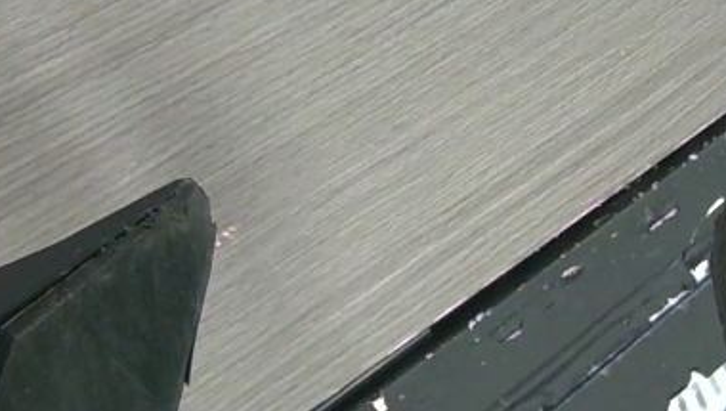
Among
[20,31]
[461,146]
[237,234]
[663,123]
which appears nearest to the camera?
[20,31]

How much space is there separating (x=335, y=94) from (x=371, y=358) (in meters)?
0.114

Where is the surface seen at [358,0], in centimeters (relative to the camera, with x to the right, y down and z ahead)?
(-0.1, -8.6, 34.5)

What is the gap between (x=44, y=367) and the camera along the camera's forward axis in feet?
0.322

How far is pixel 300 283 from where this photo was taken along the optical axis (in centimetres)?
35.4

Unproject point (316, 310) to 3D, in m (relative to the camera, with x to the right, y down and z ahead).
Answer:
(-0.018, 0.043, 0.357)

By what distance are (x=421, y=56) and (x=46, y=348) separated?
0.908 ft

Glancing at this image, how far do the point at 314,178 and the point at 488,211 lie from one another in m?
0.082

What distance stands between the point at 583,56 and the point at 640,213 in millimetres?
84

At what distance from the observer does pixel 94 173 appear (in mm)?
326

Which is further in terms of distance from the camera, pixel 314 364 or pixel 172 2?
pixel 314 364

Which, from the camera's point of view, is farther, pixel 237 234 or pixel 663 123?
pixel 663 123

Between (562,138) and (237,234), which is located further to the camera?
(562,138)

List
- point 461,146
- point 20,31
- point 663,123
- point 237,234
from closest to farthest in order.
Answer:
point 20,31
point 237,234
point 461,146
point 663,123

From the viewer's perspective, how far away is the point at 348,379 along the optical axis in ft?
1.198

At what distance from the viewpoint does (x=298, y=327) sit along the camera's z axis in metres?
0.356

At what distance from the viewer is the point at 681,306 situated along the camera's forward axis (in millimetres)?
409

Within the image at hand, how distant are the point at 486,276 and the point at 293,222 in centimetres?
9.2

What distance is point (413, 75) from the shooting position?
0.356m

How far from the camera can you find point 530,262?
1.279 feet

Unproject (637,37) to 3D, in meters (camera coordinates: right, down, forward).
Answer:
(0.135, -0.082, 0.387)

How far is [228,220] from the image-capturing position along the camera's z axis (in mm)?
342

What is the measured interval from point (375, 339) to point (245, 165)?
0.094 metres
